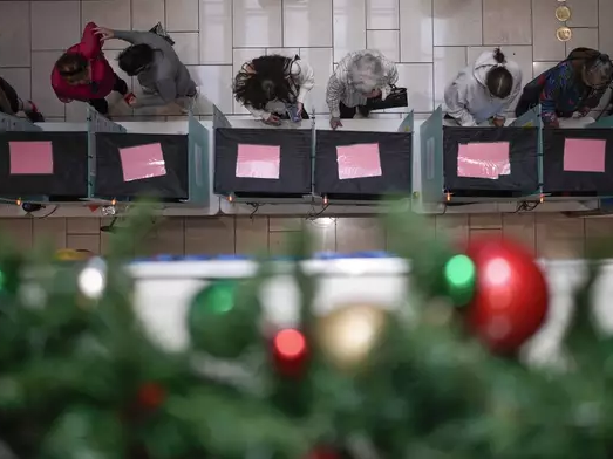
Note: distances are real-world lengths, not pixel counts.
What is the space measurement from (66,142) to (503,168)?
7.42 feet

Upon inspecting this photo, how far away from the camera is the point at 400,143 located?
2.87m

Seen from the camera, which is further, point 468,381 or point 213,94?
point 213,94

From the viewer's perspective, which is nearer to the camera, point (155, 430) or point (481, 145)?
point (155, 430)

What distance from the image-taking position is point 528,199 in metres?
3.21

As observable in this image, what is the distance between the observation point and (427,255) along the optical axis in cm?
53

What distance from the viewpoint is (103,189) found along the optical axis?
113 inches

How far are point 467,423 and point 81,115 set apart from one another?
4444 millimetres

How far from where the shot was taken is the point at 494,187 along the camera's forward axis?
2853 millimetres

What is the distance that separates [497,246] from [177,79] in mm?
3429

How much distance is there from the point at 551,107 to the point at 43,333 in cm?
337

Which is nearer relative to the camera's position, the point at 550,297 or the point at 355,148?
the point at 550,297

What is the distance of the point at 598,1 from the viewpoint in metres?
4.23

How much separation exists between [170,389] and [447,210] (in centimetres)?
322

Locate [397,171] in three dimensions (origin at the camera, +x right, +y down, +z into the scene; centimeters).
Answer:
(48, -30, 289)

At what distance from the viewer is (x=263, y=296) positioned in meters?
0.57

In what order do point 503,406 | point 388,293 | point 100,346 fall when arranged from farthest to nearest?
1. point 388,293
2. point 100,346
3. point 503,406

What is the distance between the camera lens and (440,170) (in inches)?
117

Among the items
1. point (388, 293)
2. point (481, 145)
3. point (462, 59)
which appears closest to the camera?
point (388, 293)

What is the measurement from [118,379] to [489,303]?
37 cm

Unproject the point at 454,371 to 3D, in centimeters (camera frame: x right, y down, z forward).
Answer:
(13, 12, 47)

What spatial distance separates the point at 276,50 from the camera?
4.29 m

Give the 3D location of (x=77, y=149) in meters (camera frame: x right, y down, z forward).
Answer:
(-1.18, -0.41, 2.93)
